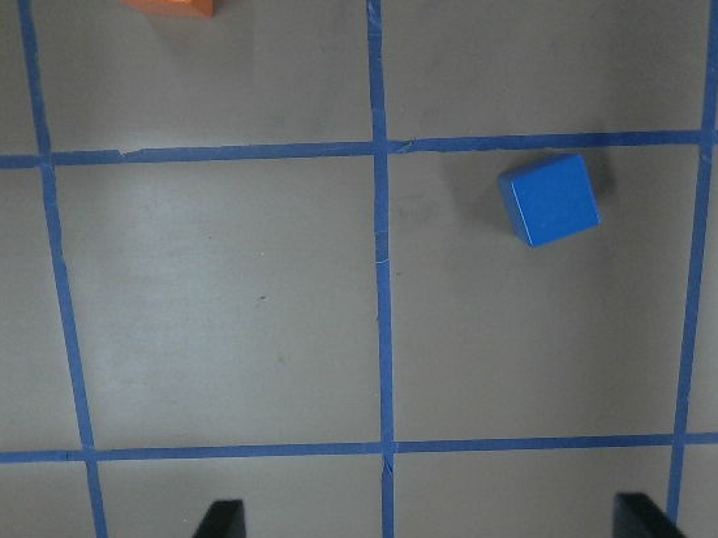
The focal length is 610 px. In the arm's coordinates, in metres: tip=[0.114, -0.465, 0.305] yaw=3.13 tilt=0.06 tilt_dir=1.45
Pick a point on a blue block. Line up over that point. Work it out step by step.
Blue block: pixel (547, 194)
Where the gripper would land: (399, 299)
Offset right in the picture: about 0.098 m
Offset up in the picture: about 0.078 m
Picture right, in the arm's axes = (cos(yaw), sin(yaw)) = (cos(3.13), sin(3.13)) = (-1.000, 0.012)
Picture up, in the arm's axes = (-sin(yaw), cos(yaw)) = (-0.012, -1.000)
Move = offset right * picture right + offset up * picture up = 0.098 * (-1.000, 0.012) + 0.078 * (-0.012, -1.000) = (-0.099, -0.077) m
New position = tip + move = (0.114, -0.465) + (-0.099, -0.077) = (0.015, -0.542) m
Distance to move = sqrt((-0.099)^2 + (-0.077)^2) = 0.125 m
Lined up before moving (within 0.02 m)? 0.125 >= 0.02, so no
